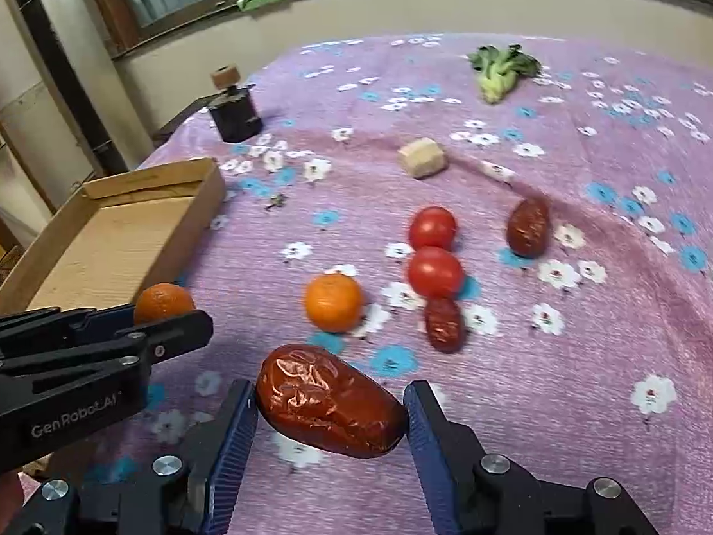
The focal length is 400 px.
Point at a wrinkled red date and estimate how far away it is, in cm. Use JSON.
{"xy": [312, 397], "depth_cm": 10.9}
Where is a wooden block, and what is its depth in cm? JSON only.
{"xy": [422, 157], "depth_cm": 28.9}
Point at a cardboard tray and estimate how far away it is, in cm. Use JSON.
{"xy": [126, 232], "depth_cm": 36.4}
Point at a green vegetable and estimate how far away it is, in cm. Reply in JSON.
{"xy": [501, 69], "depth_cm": 37.7}
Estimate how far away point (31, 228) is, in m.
1.713
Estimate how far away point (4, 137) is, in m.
1.346
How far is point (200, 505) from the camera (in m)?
0.068
